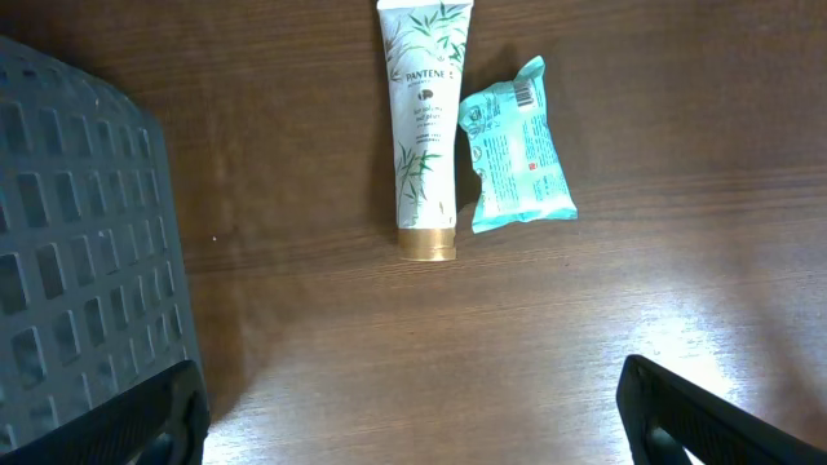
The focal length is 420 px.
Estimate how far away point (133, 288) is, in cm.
28.7
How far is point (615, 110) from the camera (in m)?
0.36
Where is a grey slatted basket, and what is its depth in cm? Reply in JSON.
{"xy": [96, 315], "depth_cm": 24.3}
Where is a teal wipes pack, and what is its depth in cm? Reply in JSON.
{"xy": [504, 122], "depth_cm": 33.1}
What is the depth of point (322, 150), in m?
0.37
